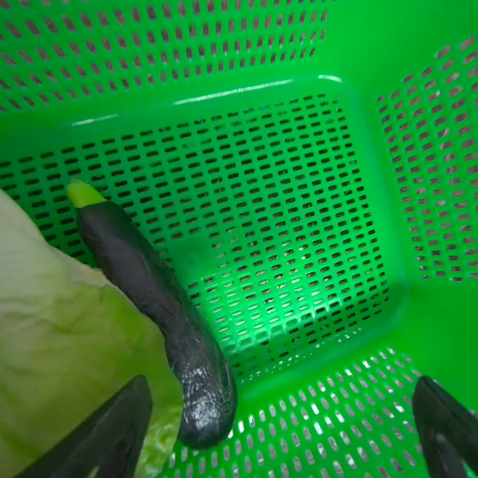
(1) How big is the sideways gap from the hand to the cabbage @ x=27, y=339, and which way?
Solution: Left by 3.8 inches
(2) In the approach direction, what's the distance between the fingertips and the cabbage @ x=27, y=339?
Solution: 0.7 inches
